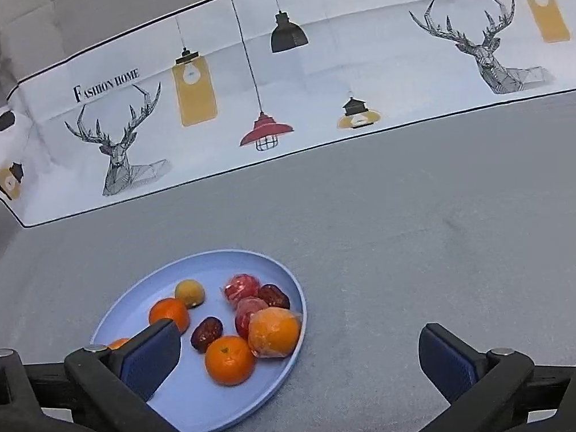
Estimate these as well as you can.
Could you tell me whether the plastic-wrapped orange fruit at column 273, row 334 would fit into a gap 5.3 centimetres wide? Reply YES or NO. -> YES
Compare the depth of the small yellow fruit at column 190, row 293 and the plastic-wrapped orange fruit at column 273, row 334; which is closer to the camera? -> plastic-wrapped orange fruit
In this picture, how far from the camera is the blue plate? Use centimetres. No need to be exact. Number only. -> 30
